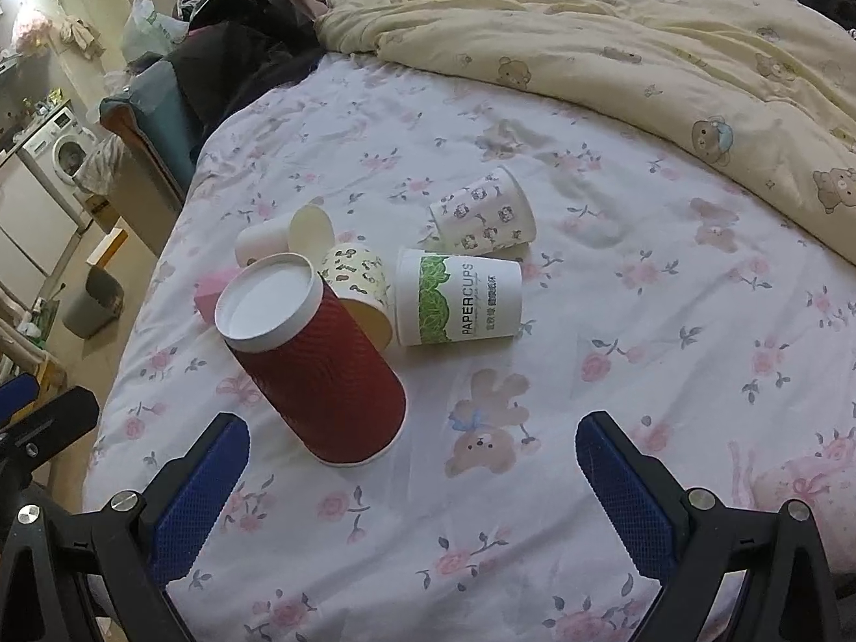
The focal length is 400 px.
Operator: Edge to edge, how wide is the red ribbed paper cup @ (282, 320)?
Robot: 6.2cm
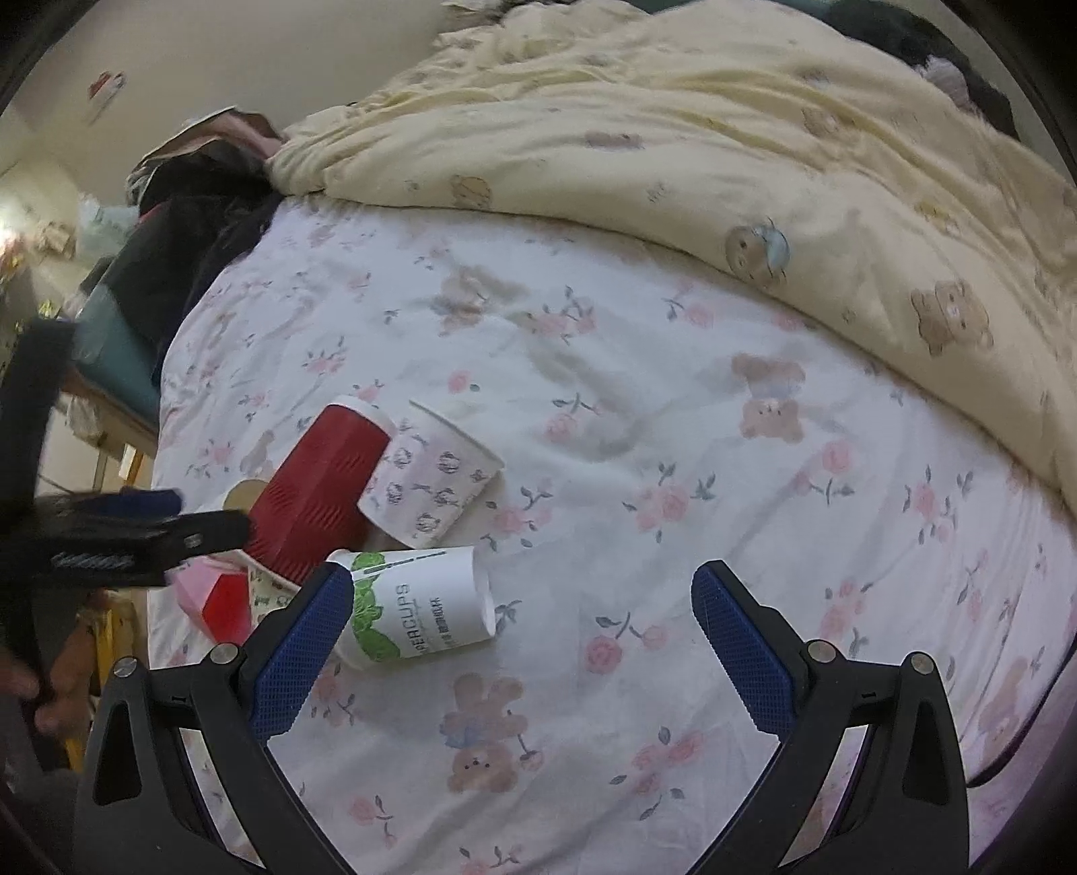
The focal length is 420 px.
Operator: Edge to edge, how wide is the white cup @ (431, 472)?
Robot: 5.5cm
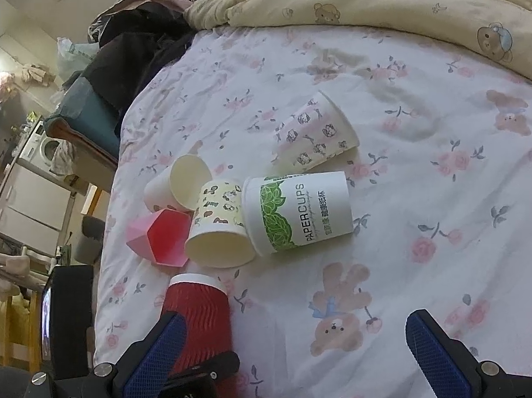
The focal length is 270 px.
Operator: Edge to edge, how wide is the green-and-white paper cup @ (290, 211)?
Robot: 5.7cm
